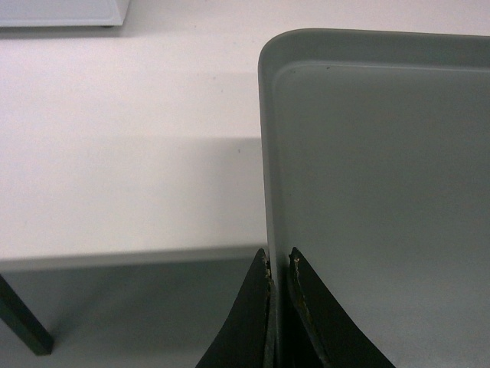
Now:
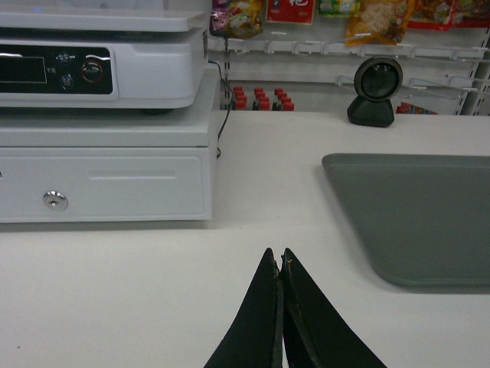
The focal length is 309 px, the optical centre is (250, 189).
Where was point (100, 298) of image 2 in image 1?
[14, 86]
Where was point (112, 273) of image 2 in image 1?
[25, 69]
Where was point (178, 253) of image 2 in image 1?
[86, 55]
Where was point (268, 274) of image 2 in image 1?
on the gripper
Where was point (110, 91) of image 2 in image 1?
out of view
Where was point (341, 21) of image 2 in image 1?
out of view
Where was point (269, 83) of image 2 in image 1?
out of view
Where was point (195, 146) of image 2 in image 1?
out of view
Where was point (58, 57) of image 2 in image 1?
out of view
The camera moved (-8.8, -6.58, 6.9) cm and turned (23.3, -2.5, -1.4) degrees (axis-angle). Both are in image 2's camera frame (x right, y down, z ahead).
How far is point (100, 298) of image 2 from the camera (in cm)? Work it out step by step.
In image 1: (14, 86)
Lens distortion: small
Corrected for the turn = (14, 86) rotated by (-23.3, 2.5, 1.4) degrees = (47, 211)
Shift in y = 211 - 298 = -87 px
Pixels from centre = 211 - 189 = 22 px
Depth = (focal length * move down - pixels from centre * move ahead) / shift = (309 * (-6.58) - 22 * 6.9) / (-87) = (-2033.22 - 151.8) / (-87) = -2185.02 / (-87) = 25.1 cm
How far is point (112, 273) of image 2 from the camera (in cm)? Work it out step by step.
In image 1: (25, 69)
Lens distortion: small
Corrected for the turn = (25, 69) rotated by (-23.3, 2.5, 1.4) degrees = (61, 197)
Shift in y = 197 - 273 = -76 px
Pixels from centre = 197 - 189 = 8 px
Depth = (focal length * move down - pixels from centre * move ahead) / shift = (309 * (-6.58) - 8 * 6.9) / (-76) = (-2033.22 - 55.2) / (-76) = -2088.42 / (-76) = 27.5 cm
